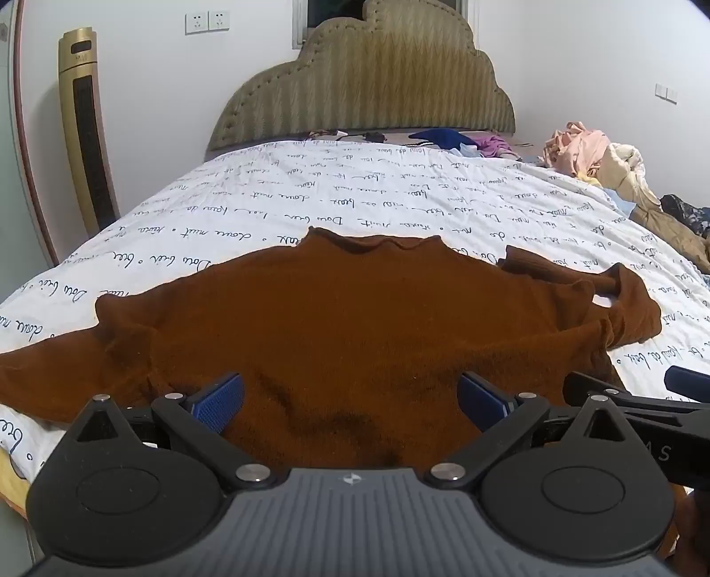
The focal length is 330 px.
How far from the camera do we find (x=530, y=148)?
1.583 metres

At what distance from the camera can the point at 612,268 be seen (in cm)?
36.9

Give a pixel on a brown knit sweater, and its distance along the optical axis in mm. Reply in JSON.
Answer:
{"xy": [346, 320], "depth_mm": 286}

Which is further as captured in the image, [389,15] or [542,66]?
[542,66]

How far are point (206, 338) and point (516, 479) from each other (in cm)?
24.9

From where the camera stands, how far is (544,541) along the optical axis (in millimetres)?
36

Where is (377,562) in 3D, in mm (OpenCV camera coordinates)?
(3, 39, 37)

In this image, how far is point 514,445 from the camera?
2.66 inches

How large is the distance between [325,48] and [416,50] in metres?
0.519

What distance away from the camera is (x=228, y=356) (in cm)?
23.6

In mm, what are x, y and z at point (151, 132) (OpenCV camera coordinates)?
(-756, -603, 956)

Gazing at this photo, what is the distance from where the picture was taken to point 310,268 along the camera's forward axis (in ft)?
1.144

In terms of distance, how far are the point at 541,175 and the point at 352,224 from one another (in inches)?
24.60

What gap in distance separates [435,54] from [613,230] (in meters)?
1.457

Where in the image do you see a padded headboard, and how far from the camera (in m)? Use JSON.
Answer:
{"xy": [364, 84], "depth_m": 1.297}

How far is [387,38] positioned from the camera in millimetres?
1213

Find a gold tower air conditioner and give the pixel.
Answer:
[84,133]

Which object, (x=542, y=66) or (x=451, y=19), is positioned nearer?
(x=451, y=19)

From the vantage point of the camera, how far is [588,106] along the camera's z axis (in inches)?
57.55

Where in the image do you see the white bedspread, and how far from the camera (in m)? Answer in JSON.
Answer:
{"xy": [355, 191], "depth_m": 0.556}

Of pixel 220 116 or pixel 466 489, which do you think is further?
pixel 220 116
